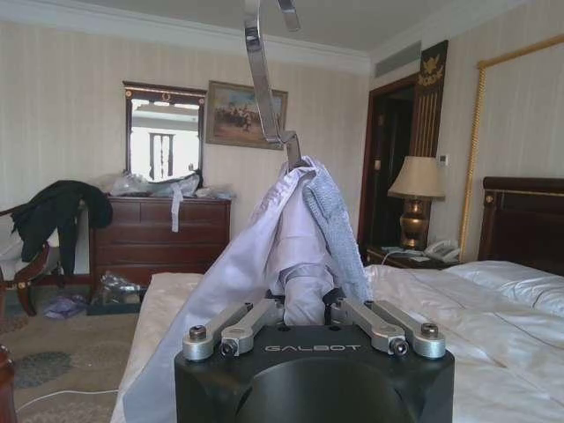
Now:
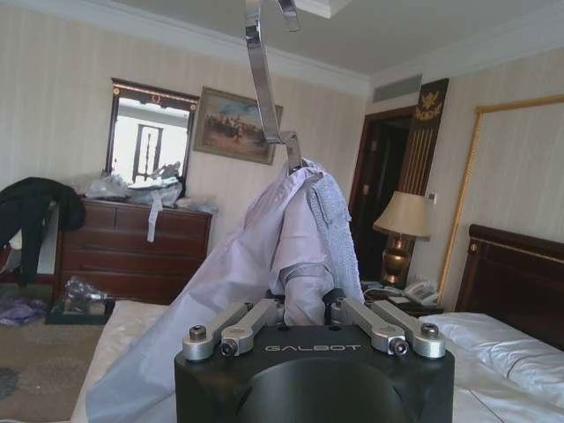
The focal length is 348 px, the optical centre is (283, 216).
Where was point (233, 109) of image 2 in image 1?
[241, 99]
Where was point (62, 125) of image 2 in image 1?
[81, 131]
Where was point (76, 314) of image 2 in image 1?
[114, 304]
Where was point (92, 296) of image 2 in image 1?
[127, 288]
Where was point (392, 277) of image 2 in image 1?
[412, 240]
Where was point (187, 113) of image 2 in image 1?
[196, 107]
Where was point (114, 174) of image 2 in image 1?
[134, 171]
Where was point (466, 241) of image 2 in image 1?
[481, 195]
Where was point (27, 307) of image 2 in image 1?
[69, 301]
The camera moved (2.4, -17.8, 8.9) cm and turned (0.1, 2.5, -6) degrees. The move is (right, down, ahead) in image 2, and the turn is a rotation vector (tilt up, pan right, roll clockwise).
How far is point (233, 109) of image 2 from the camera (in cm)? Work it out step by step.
In image 1: (241, 99)
Lens distortion: small
With the camera's turn undone = (241, 99) rotated by (-0.1, -2.5, 6) degrees = (238, 94)
Disparity in y = 94 - 109 = -15 px
Pixels from centre = 94 - 216 = -122 px
Depth = (focal length · move down - pixels from centre · move ahead) / disparity = (348 · (-17.8) - (-122) · 8.9) / (-15) = (-6194.4 - (-1085.8)) / (-15) = -5108.6 / (-15) = 340.6 cm
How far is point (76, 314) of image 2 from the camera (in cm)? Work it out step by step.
In image 1: (114, 304)
Lens distortion: small
With the camera's turn undone = (114, 304) rotated by (-0.1, -2.5, 6) degrees = (86, 287)
Disparity in y = 287 - 314 = -27 px
Pixels from centre = 287 - 216 = 71 px
Depth = (focal length · move down - pixels from centre · move ahead) / disparity = (348 · (-17.8) - 71 · 8.9) / (-27) = (-6194.4 - 631.9) / (-27) = -6826.3 / (-27) = 252.8 cm
